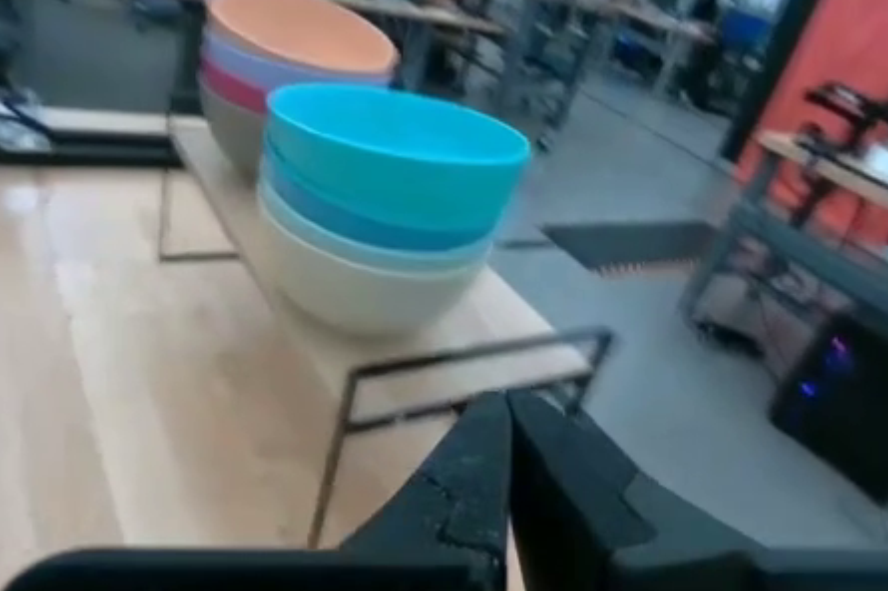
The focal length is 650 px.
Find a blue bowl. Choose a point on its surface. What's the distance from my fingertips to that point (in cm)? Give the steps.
Where the fingertips would meet: at (498, 417), depth: about 10.9 cm
Blue bowl: at (410, 158), depth: about 30.4 cm
Ahead = object depth - fingertip depth = 30.4 - 10.9 = 19.5 cm
Right of the fingertips: about -2.2 cm
Down from the fingertips: about -8.8 cm
Straight-line distance = sqrt(ahead^2 + right^2 + down^2) = sqrt(19.5^2 + (-2.2)^2 + (-8.8)^2) = 21.5 cm
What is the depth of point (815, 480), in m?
2.065
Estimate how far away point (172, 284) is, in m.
0.649
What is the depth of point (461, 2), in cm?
366.0
